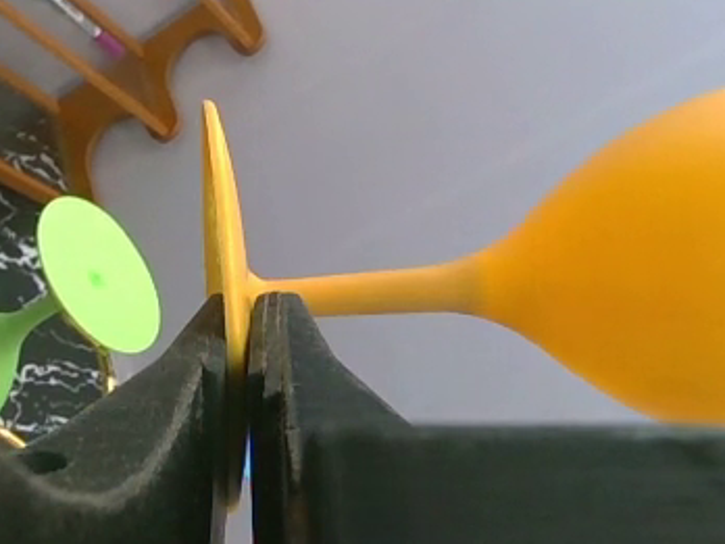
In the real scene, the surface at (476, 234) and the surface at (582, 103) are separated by 6.2 inches, point to point.
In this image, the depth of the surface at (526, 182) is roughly 30.9 inches.
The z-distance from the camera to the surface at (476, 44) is 32.7 inches.
